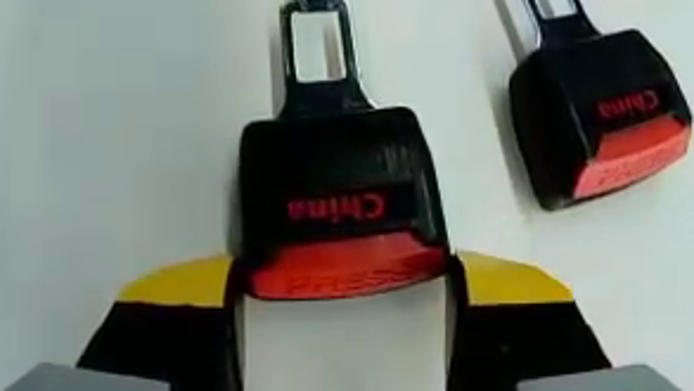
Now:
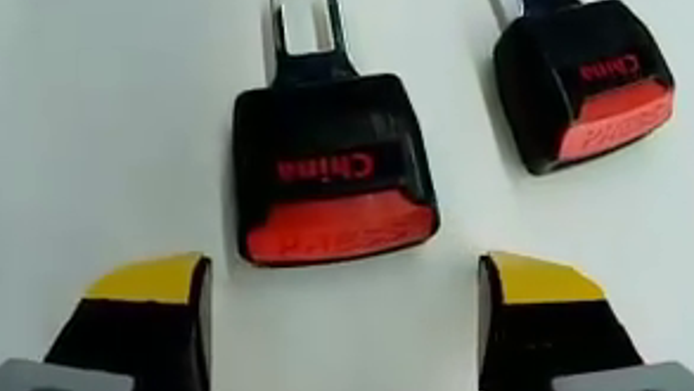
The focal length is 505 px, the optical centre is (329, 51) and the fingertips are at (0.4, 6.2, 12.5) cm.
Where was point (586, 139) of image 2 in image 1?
[603, 177]
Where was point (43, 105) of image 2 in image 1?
[46, 119]
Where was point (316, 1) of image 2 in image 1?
[328, 26]
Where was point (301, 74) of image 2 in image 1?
[311, 103]
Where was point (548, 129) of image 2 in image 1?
[564, 166]
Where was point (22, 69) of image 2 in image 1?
[24, 82]
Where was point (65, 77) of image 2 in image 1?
[68, 90]
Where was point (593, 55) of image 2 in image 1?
[612, 91]
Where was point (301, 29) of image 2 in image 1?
[312, 55]
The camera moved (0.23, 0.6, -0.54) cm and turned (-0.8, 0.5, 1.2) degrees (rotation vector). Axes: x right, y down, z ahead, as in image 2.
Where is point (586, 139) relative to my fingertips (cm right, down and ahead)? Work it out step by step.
In image 1: (603, 177)
Lens distortion: too large to triangulate
Estimated depth ≈ 12.8 cm
Right of the camera ≈ 7.3 cm
Down from the camera ≈ 2.5 cm
Offset = (right, down, depth) − fingertips = (7.3, 2.5, 12.8) − (0.4, 6.2, 12.5) = (6.9, -3.7, 0.3) cm
Would the fingertips close on that exact spot? no
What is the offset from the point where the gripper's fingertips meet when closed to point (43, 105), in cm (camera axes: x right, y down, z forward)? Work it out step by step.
In image 1: (46, 119)
Lens distortion: too large to triangulate
Estimated depth ≈ 15.1 cm
Right of the camera ≈ -9.7 cm
Down from the camera ≈ 1.8 cm
Offset = (right, down, depth) − fingertips = (-9.7, 1.8, 15.1) − (0.4, 6.2, 12.5) = (-10.1, -4.4, 2.6) cm
Would the fingertips close on that exact spot? no
